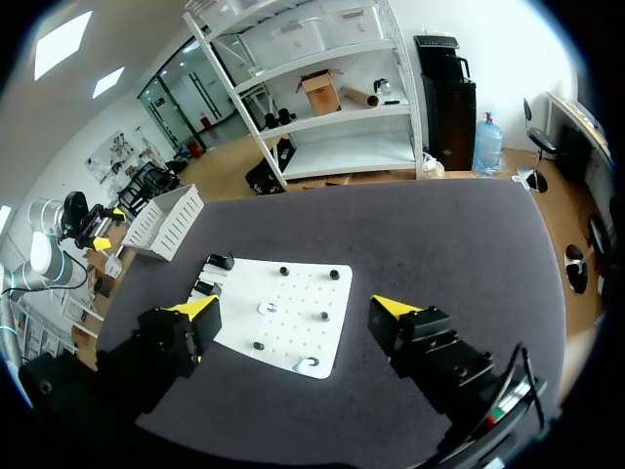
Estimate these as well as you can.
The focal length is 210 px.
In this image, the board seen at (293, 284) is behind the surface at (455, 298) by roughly 102 mm.
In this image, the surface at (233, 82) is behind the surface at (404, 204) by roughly 2351 mm.
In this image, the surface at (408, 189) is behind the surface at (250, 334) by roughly 74 mm.
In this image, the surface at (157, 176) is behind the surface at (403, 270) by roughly 2082 mm.
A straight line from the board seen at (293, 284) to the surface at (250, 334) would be 100 mm long.
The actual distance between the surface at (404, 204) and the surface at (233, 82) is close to 3573 mm.
